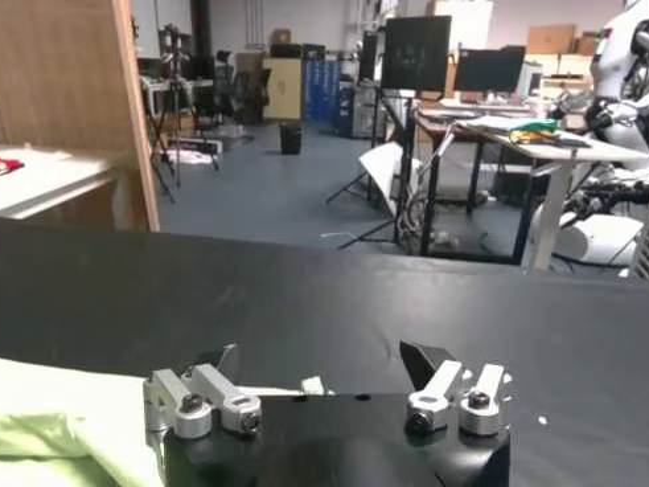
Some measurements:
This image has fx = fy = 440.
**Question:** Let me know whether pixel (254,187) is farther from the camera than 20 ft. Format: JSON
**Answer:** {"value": false}

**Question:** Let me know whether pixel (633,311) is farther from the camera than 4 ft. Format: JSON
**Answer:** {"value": false}

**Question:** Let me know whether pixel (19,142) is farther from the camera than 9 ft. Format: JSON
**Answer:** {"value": false}

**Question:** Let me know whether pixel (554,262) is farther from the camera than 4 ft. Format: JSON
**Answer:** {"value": true}

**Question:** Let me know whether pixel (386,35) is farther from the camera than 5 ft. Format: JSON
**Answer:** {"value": true}

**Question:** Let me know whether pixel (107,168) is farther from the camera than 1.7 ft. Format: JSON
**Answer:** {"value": true}

